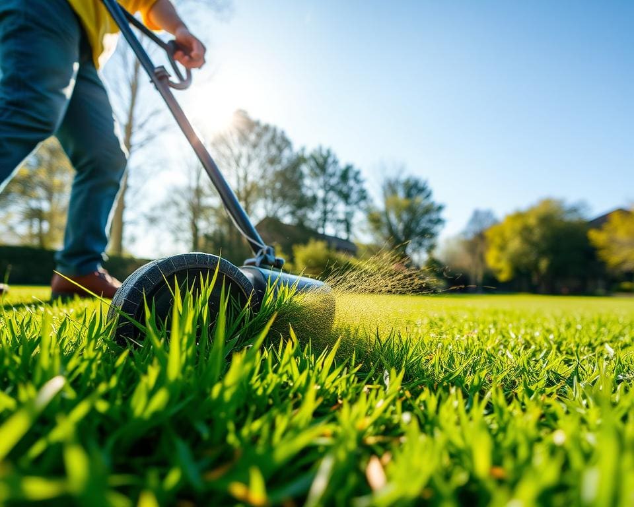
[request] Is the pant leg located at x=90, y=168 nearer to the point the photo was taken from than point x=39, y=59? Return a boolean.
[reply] false
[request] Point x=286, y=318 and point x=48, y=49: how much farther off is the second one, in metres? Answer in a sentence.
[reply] The depth of point x=48, y=49 minus the depth of point x=286, y=318 comes out to 0.31 m.
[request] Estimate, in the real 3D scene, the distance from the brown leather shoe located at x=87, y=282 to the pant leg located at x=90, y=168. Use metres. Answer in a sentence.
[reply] Between the brown leather shoe located at x=87, y=282 and the pant leg located at x=90, y=168, the distance is 0.41 m.
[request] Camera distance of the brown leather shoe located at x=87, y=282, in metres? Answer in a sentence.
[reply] From the viewpoint of this photo, the brown leather shoe located at x=87, y=282 is 1.94 m away.
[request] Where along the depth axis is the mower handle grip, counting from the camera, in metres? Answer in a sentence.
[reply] Relative to the camera, the mower handle grip sits at a depth of 1.75 m.
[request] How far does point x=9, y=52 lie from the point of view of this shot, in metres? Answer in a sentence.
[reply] Measured from the camera, point x=9, y=52 is 1.54 m away.
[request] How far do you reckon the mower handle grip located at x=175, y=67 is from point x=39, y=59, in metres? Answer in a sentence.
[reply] The vector from the mower handle grip located at x=175, y=67 to point x=39, y=59 has a length of 0.39 m.
